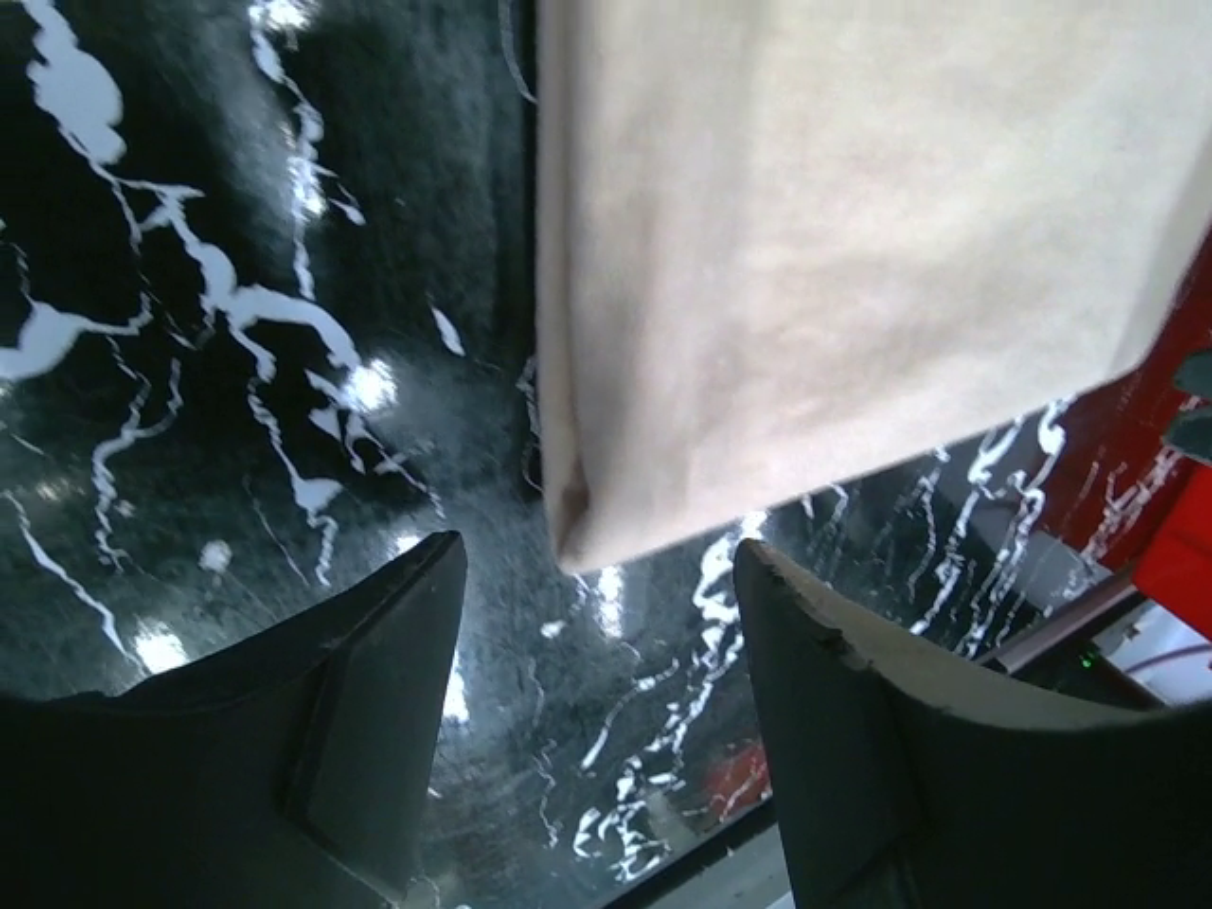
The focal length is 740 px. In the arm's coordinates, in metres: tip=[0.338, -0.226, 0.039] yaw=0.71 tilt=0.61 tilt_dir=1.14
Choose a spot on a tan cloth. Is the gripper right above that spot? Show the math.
Tan cloth: pixel (847, 231)
Where the gripper would land: (577, 532)
Error right in the picture ~ 0.067 m
Error up in the picture ~ 0.052 m
Picture right, in the arm's axes = (cos(yaw), sin(yaw)) = (cos(0.71), sin(0.71)) = (0.758, 0.652)
Picture up, in the arm's axes = (-sin(yaw), cos(yaw)) = (-0.652, 0.758)
Move = error right * picture right + error up * picture up = 0.067 * (0.758, 0.652) + 0.052 * (-0.652, 0.758) = (0.017, 0.083) m
Target = tip + move = (0.338, -0.226) + (0.017, 0.083) = (0.355, -0.143) m
Distance to move = sqrt(0.017**2 + 0.083**2) = 0.085 m
Lined up (within 0.02 m)? 0.085 >= 0.02, so no
